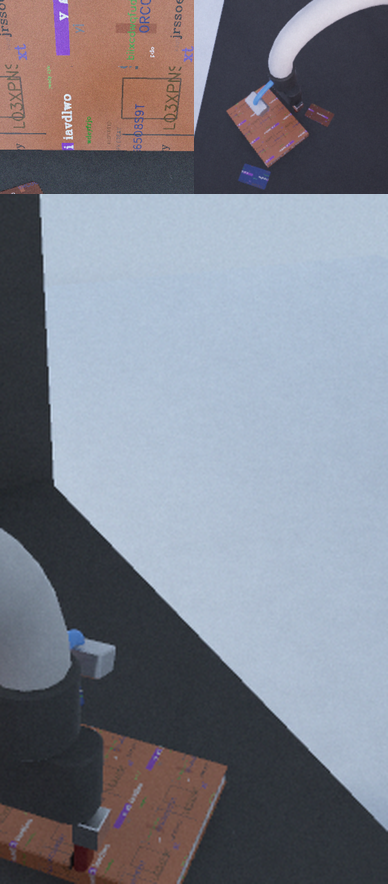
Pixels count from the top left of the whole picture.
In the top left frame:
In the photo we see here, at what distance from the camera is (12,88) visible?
15.0cm

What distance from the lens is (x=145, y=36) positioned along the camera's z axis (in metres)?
0.14

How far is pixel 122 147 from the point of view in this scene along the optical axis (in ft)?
0.53

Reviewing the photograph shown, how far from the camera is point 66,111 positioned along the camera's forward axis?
153 mm

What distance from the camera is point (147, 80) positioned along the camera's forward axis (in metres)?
0.15

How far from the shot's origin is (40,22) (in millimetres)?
138

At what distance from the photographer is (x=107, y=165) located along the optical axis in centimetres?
18.9

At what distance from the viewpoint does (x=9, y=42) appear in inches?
5.58

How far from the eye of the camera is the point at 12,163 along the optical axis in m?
0.19
